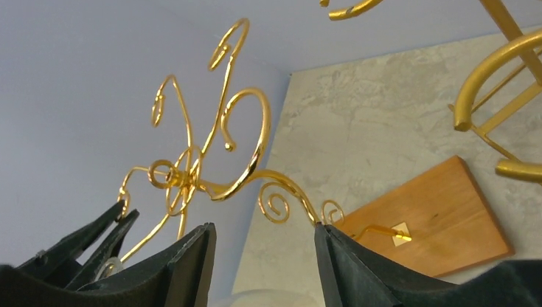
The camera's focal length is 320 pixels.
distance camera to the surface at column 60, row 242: 28.2 cm.
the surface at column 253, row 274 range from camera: 67.5 cm.
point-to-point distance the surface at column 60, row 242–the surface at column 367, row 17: 46.7 cm.
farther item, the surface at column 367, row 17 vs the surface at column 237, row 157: The surface at column 237, row 157.
